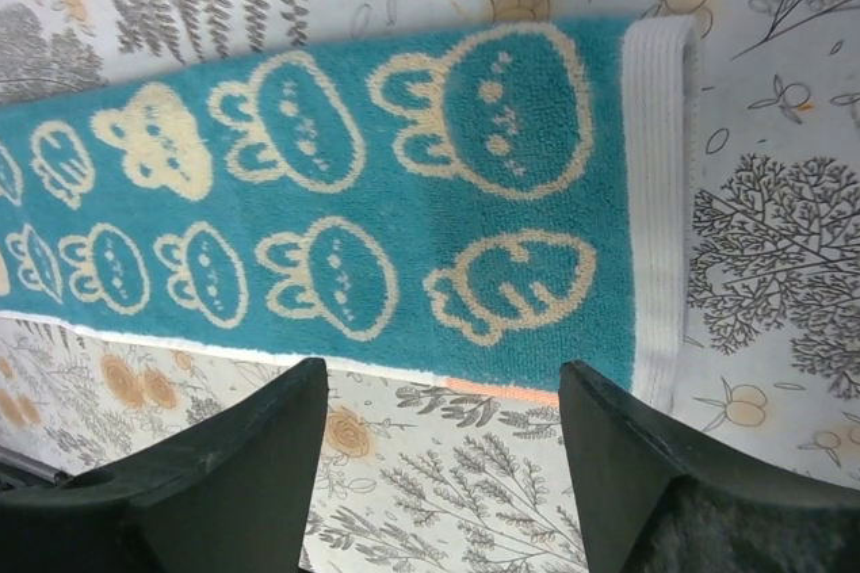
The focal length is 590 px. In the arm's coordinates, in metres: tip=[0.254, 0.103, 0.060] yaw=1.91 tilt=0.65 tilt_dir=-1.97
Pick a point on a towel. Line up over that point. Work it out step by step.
Towel: pixel (390, 203)
Going straight down, the gripper lands at: (524, 286)
Gap right in the picture ~ -0.052 m
Gap up in the picture ~ 0.019 m
Picture right, in the arm's axes = (cos(yaw), sin(yaw)) = (cos(1.91), sin(1.91)) = (-0.333, 0.943)
Picture up, in the arm's axes = (-sin(yaw), cos(yaw)) = (-0.943, -0.333)
Move = gap right * picture right + gap up * picture up = -0.052 * (-0.333, 0.943) + 0.019 * (-0.943, -0.333) = (-0.001, -0.055) m
New position = tip + move = (0.254, 0.103) + (-0.001, -0.055) = (0.253, 0.048) m
Distance to move = sqrt((-0.001)**2 + (-0.055)**2) = 0.055 m
Lined up before the move (within 0.02 m)? 0.055 >= 0.02, so no
